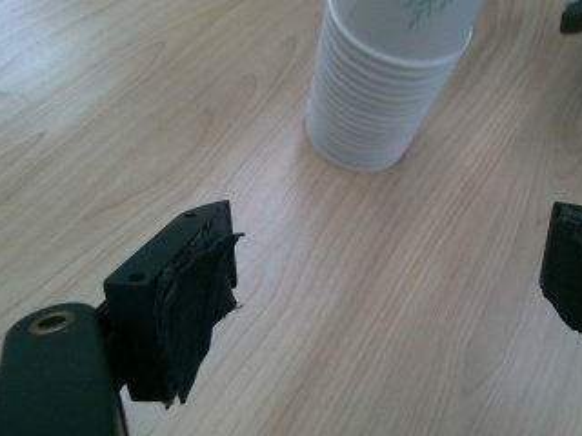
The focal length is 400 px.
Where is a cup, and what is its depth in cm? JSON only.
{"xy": [393, 42], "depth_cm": 16.9}
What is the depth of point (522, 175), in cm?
28.8
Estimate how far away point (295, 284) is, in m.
0.22
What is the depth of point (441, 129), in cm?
29.0
